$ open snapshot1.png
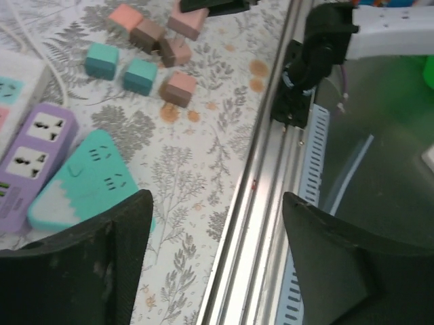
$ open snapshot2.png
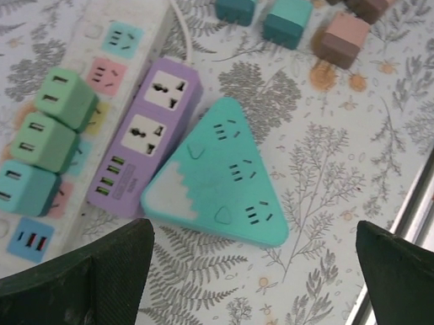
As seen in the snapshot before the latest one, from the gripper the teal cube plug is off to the left.
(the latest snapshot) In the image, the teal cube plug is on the right.
